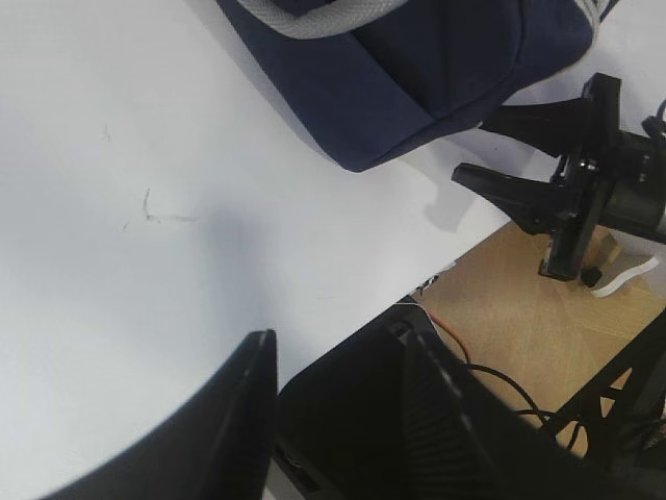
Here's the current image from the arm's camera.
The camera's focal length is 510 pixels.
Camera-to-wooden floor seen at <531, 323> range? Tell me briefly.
That's 50.4 in.
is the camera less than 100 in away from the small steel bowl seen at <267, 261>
I don't see the small steel bowl anywhere in the frame.
